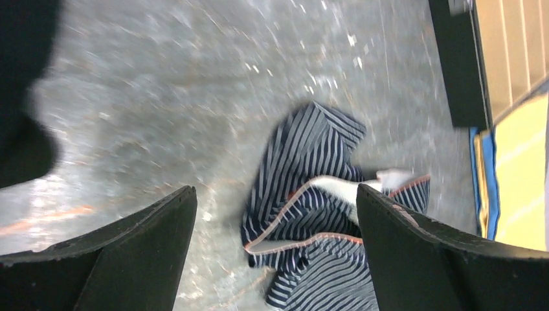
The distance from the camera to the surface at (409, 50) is 33.9 centimeters.
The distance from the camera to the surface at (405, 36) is 33.3 centimeters.
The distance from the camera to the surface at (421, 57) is 35.0 centimeters.
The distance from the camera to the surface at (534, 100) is 48.2 centimeters.
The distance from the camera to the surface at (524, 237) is 53.3 centimeters.
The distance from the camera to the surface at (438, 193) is 39.4 centimeters.
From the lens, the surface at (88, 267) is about 6.4 centimeters away.
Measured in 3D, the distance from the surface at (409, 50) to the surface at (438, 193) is 20.1 centimeters.
